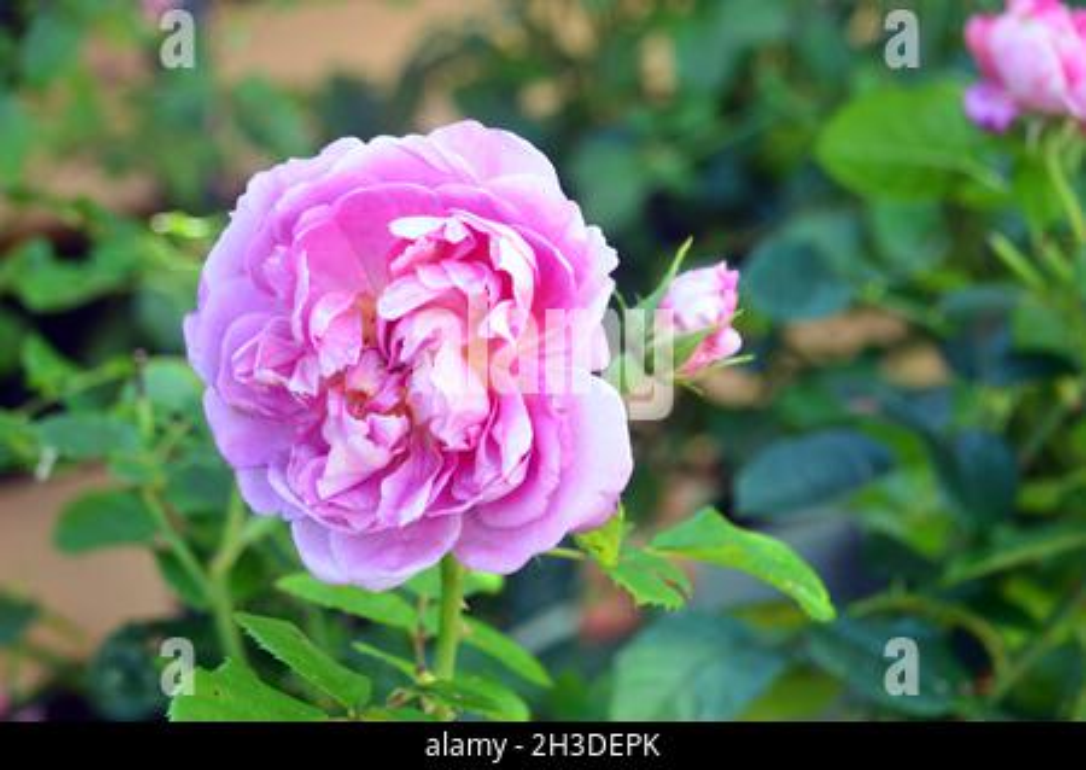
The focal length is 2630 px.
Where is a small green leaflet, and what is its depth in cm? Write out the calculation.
Pixel: (749, 558)
Edges: (674, 527), (831, 602)
Size in the image = √((831 - 674)² + (602 - 527)²) = 174 px
Real size ≈ 3.5 cm
Distance from the camera = focal length · real size / size in the image = 2630 · 3.5 / 174 = 52.9 cm
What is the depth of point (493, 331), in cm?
46.7
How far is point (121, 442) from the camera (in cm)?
62.0
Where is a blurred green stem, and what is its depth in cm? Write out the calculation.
Pixel: (223, 578)
Edges: (225, 650), (235, 486)
Size in the image = √((235 - 225)² + (650 - 486)²) = 164 px
Real size ≈ 4.0 cm
Distance from the camera = focal length · real size / size in the image = 2630 · 4.0 / 164 = 64.1 cm
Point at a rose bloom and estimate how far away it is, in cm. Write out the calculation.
Pixel: (399, 358)
Edges: (341, 141), (486, 570)
Size in the image = √((486 - 341)² + (570 - 141)²) = 453 px
Real size ≈ 8.2 cm
Distance from the camera = focal length · real size / size in the image = 2630 · 8.2 / 453 = 47.6 cm
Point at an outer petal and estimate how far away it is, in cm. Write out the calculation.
Pixel: (375, 551)
Edges: (302, 556), (454, 541)
Size in the image = √((454 - 302)² + (556 - 541)²) = 153 px
Real size ≈ 2.8 cm
Distance from the camera = focal length · real size / size in the image = 2630 · 2.8 / 153 = 48.1 cm
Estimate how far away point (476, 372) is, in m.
0.474
